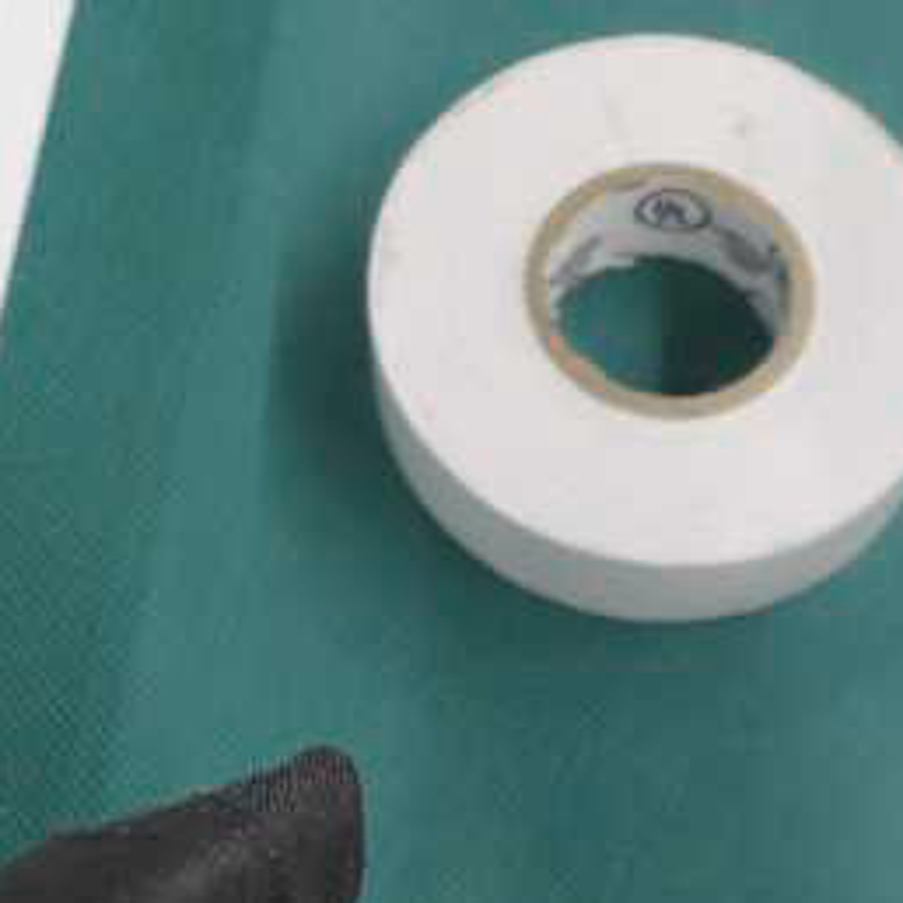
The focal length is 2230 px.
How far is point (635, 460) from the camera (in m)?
0.267
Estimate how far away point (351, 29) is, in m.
0.305
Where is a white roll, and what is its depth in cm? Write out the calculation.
Location: (603, 152)
Edge pixels: (666, 36), (666, 617)
Size in pixels = 617 - 36 = 581 px
True size ≈ 7.6 cm
Distance = focal length * true size / size in pixels = 2230 * 7.6 / 581 = 29.2 cm
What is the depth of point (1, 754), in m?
0.265
